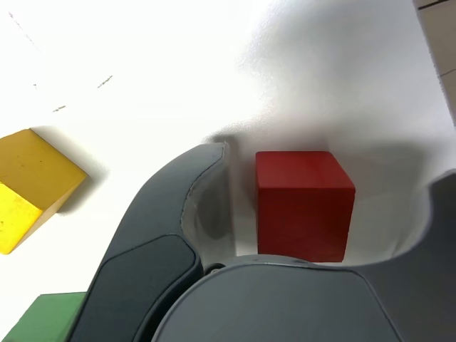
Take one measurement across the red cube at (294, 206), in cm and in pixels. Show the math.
Actual span ≈ 3.9 cm
Edge pixels: (258, 206), (353, 206)
Span in pixels = 353 - 258 = 95 px
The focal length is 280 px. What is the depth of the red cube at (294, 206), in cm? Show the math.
Depth = focal length · actual span / span in pixels = 280 · 3.9 / 95 = 11.5 cm
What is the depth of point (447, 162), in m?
0.145
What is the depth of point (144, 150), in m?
0.154
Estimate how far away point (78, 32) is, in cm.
13.0
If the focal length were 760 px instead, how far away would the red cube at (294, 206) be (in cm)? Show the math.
Depth = focal length · actual span / span in pixels = 760 · 3.9 / 95 = 31.2 cm
